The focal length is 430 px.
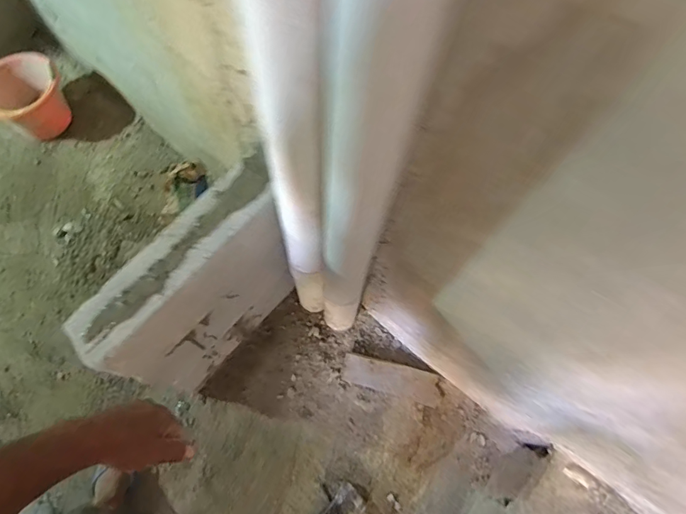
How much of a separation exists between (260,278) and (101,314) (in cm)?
39.0

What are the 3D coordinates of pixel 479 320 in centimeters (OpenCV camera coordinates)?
(23.6, 10.9, 79.0)

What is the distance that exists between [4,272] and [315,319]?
1.02 meters

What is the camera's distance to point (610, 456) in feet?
2.90

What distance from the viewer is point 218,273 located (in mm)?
786

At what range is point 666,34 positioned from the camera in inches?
11.09

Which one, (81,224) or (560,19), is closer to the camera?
(560,19)

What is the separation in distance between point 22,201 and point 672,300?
5.651 ft

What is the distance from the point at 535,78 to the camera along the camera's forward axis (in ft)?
1.14

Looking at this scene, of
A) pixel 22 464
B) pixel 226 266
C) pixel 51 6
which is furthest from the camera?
pixel 51 6

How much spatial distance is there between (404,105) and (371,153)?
6.7cm

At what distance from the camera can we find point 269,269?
1008mm

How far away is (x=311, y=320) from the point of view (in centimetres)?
128.7

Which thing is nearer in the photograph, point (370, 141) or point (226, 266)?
point (370, 141)

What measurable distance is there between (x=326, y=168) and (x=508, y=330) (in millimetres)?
438

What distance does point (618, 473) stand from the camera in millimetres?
877

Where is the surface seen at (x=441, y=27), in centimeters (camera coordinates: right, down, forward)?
(7.3, -17.3, 32.0)

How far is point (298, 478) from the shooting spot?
3.768 ft

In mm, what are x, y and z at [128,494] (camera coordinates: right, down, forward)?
(-566, 620, 1108)

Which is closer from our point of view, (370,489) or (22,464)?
(22,464)

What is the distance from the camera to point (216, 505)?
111.4cm

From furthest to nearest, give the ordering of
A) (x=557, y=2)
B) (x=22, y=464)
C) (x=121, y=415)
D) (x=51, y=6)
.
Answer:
(x=51, y=6)
(x=121, y=415)
(x=22, y=464)
(x=557, y=2)

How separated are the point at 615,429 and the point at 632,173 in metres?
0.53
